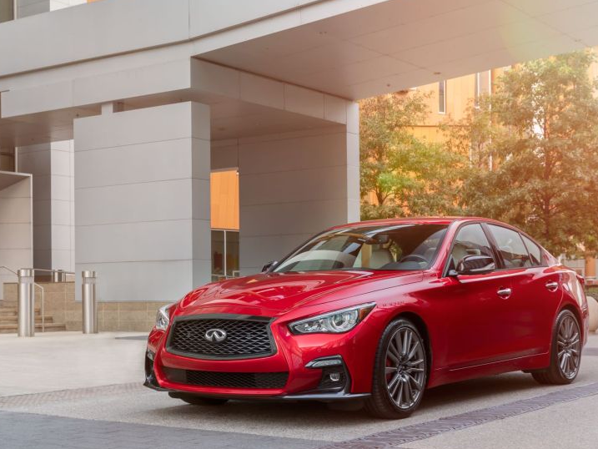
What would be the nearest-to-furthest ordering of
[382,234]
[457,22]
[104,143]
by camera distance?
1. [382,234]
2. [457,22]
3. [104,143]

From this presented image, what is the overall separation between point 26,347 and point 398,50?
30.9 feet

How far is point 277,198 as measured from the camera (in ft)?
84.6

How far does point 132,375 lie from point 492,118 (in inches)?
1080

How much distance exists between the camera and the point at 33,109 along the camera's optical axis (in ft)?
73.4

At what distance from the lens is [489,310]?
26.9 ft

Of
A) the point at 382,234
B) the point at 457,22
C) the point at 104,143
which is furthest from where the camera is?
the point at 104,143

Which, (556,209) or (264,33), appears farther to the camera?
(556,209)

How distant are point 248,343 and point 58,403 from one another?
2631mm

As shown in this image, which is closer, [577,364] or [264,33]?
[577,364]

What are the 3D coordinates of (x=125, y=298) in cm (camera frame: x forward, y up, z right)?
(2104, -162, -381)

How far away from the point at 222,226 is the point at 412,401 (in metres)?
34.1

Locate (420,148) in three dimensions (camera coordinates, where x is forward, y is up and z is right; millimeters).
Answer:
(36302, 2899, 4626)

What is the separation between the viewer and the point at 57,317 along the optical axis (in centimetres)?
2242

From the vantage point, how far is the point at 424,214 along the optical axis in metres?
36.5

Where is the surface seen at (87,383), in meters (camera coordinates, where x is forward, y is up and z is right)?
(10.26, -1.70, -2.26)

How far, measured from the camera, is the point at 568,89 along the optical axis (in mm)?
32721

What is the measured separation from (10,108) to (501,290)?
17.1 m

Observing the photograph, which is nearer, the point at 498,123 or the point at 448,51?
the point at 448,51

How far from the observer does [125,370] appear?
11.8m

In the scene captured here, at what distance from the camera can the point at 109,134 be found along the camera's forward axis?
21.3m

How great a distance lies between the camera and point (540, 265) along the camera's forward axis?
9398 millimetres

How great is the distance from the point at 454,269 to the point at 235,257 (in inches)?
1328
